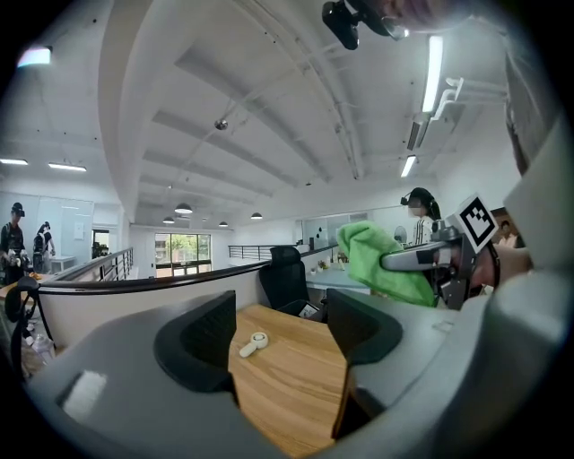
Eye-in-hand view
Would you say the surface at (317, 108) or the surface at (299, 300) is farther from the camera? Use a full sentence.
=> Measured from the camera, the farther of the surface at (317, 108) and the surface at (299, 300) is the surface at (317, 108).
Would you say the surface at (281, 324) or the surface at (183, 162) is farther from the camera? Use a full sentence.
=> Measured from the camera, the farther of the surface at (281, 324) and the surface at (183, 162) is the surface at (183, 162).
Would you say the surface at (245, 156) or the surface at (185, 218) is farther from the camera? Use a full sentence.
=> Measured from the camera, the farther of the surface at (245, 156) and the surface at (185, 218) is the surface at (185, 218).
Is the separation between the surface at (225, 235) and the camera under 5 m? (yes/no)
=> no
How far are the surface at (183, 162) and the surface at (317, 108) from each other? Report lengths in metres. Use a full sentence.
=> The straight-line distance between the surface at (183, 162) and the surface at (317, 108) is 3.99 m.
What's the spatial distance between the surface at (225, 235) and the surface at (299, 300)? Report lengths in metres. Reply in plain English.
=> Straight-line distance, the surface at (225, 235) to the surface at (299, 300): 6.53 m.
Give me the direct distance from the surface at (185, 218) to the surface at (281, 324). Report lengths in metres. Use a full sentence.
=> Going straight from the surface at (185, 218) to the surface at (281, 324) covers 7.18 m.
